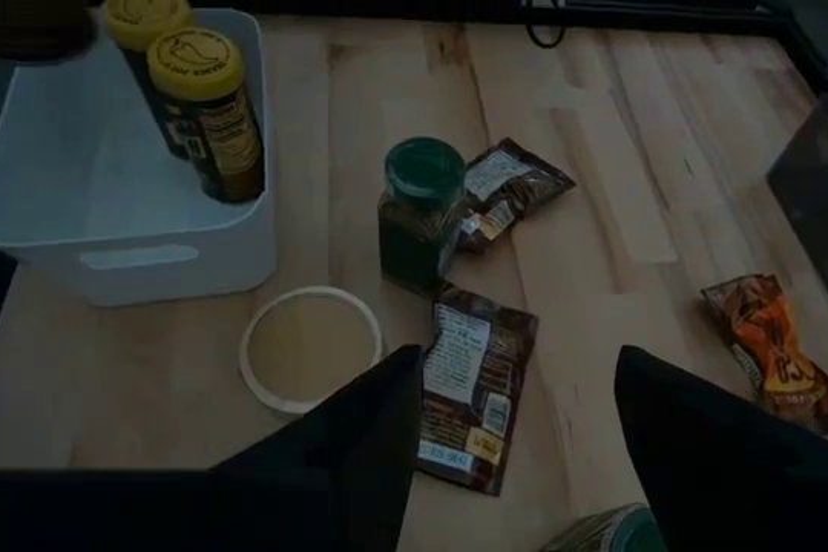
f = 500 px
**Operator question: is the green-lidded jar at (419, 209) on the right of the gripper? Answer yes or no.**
no

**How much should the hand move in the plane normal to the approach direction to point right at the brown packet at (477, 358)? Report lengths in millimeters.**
12 mm left, then 105 mm down

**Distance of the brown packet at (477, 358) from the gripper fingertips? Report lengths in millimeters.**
216 mm

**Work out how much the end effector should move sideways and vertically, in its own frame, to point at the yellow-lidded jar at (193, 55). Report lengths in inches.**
6.8 in left, then 3.0 in up

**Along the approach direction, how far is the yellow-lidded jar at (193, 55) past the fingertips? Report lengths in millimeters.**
213 mm

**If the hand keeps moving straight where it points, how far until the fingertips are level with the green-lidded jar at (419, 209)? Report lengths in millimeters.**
176 mm

